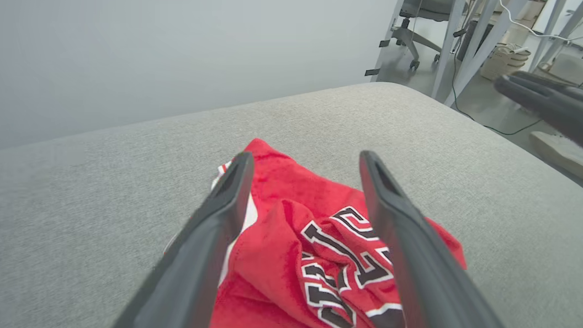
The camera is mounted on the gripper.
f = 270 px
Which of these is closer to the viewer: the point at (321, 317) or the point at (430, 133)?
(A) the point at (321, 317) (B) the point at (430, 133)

A

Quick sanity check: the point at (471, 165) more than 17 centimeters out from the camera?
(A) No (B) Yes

B

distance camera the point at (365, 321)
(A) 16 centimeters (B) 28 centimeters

A

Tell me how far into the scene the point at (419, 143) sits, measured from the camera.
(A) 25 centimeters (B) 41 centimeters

B

